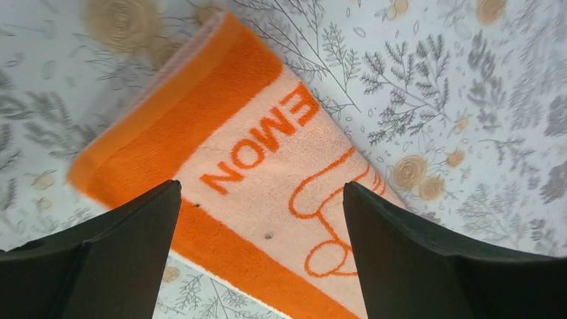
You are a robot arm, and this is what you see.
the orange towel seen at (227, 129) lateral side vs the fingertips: left
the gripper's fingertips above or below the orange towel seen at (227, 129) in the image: below
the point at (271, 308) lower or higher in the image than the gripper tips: lower
